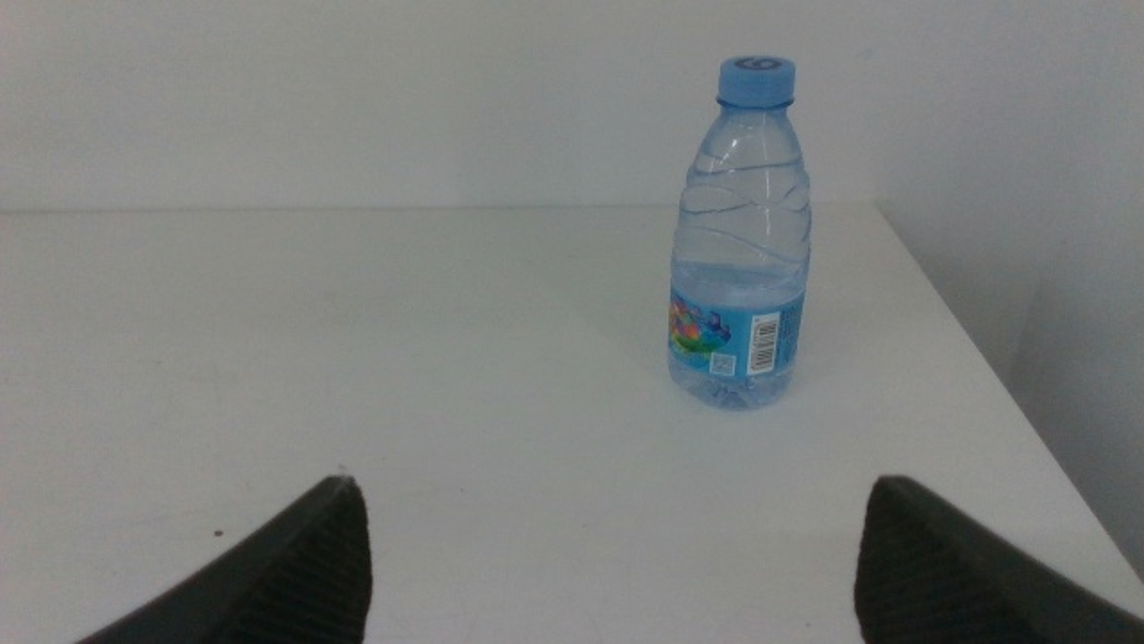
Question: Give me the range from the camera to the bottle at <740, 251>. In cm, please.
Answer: 35.8 centimetres from the camera.

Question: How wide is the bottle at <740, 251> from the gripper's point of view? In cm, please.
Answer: Looks like 5.9 centimetres.

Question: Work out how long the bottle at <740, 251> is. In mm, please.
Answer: Probably 163 millimetres.

